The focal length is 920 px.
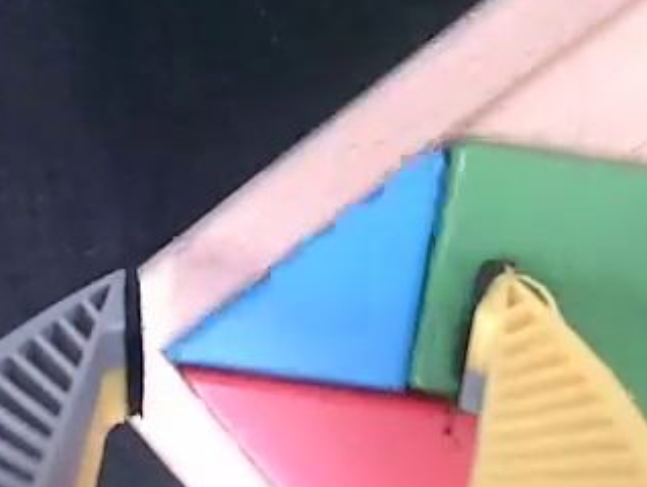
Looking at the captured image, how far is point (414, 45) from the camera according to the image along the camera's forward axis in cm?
13.0

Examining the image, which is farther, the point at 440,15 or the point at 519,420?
the point at 440,15

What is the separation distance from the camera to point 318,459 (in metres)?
0.143

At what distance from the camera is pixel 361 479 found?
0.473 ft

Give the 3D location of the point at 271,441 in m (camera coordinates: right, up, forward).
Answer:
(-0.008, -0.030, 0.142)

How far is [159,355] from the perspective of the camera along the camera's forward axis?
0.458 ft

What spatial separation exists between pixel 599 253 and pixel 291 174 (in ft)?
0.144

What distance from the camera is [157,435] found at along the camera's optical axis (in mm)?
142

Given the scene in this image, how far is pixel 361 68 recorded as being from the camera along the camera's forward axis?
13.0 cm

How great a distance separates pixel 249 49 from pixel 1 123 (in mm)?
39

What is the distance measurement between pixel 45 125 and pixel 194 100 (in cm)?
2.3

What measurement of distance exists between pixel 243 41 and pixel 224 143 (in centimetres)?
1.5

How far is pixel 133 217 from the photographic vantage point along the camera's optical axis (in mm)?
136

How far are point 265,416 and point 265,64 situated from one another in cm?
5.3

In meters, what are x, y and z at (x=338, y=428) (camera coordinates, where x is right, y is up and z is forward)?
(0.002, -0.028, 0.142)

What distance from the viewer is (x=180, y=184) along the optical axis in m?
0.134

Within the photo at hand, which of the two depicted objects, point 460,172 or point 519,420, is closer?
point 519,420

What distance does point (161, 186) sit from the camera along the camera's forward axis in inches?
5.29

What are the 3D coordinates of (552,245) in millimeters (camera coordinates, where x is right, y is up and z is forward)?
(32, 0, 134)

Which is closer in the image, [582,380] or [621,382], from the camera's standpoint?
[582,380]

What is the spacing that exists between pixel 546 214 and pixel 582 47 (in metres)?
0.023
